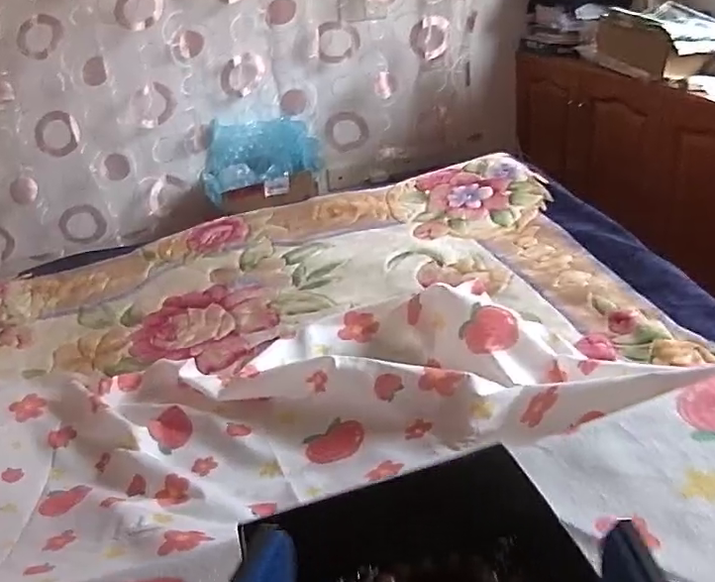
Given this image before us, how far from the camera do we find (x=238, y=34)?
182.3 cm

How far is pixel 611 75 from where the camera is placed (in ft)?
5.506

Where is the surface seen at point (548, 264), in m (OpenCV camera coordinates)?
(0.351, -0.054, 1.093)

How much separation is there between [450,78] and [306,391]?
5.263 feet

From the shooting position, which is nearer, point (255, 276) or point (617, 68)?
point (255, 276)

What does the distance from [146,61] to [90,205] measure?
1.612 feet

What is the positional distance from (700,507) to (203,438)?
0.639m

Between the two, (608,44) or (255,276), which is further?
(608,44)

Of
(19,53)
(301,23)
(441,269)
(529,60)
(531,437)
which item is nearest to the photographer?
(531,437)

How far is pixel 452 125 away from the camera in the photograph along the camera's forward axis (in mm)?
2143

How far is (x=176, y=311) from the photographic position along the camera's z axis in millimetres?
1100

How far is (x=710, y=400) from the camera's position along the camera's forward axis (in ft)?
1.153

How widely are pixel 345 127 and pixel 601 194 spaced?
884 mm

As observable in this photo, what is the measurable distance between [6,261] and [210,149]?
0.794 m

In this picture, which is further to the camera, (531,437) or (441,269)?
(441,269)

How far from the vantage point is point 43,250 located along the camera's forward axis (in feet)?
6.142

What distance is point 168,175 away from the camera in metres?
1.943

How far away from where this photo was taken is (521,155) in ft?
7.447

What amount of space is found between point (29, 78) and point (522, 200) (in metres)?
1.507

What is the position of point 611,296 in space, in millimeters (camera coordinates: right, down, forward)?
(426, 3, 968)

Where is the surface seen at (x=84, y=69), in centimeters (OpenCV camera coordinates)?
(-86.1, -70.4, 168.1)

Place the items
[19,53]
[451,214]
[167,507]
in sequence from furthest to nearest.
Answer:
[19,53]
[451,214]
[167,507]

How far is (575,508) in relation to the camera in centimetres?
29.6
